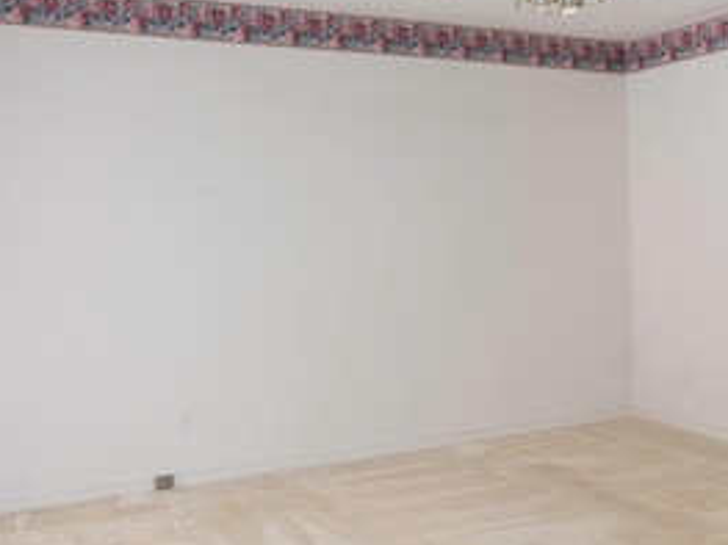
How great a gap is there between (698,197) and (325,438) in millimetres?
2699

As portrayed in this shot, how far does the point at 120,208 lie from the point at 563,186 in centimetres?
283

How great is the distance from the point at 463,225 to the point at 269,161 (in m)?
1.30

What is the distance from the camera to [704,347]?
5140 millimetres

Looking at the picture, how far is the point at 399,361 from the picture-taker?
4890mm

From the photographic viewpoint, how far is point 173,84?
421cm

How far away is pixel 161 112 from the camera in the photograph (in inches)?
165

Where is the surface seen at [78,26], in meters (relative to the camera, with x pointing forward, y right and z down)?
(3.99, -1.41, -1.22)

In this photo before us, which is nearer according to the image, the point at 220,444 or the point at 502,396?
the point at 220,444

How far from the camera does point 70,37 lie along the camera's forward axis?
3.97m

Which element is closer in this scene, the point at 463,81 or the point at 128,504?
the point at 128,504

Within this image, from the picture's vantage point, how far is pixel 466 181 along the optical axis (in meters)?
5.06

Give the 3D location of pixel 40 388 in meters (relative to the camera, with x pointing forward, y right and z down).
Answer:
(3.99, -1.56, 0.55)

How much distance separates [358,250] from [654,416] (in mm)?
2349

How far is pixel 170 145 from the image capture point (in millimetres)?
4218

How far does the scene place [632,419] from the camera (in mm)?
5597

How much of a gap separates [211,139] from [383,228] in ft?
3.71

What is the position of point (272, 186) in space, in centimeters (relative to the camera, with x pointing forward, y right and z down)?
(449, -50, -48)

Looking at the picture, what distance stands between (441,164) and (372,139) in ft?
1.59

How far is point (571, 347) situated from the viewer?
5.44 metres
